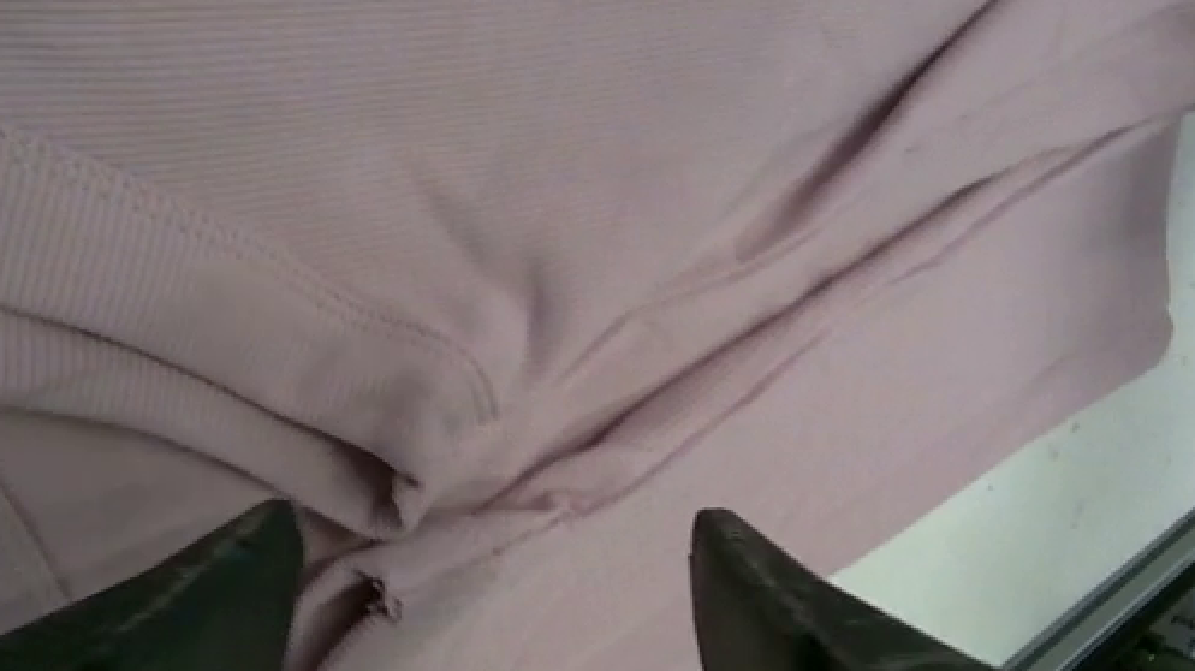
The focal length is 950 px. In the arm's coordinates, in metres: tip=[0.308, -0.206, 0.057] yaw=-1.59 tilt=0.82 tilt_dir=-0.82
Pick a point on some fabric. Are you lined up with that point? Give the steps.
Fabric: pixel (429, 222)
Where the gripper would land if lowered vertically: (363, 450)
Offset right in the image ≈ 0.016 m
Offset up in the image ≈ 0.041 m
Image right, in the arm's axes = (cos(yaw), sin(yaw)) = (cos(-1.59), sin(-1.59)) = (-0.019, -1.000)
Image up, in the arm's axes = (-sin(yaw), cos(yaw)) = (1.000, -0.019)
Move = offset right * image right + offset up * image up = 0.016 * (-0.019, -1.000) + 0.041 * (1.000, -0.019) = (0.041, -0.017) m
New position = tip + move = (0.308, -0.206) + (0.041, -0.017) = (0.349, -0.223) m
Distance to move = sqrt(0.041^2 + (-0.017)^2) = 0.044 m
Lined up (within 0.02 m)? 0.044 >= 0.02, so no
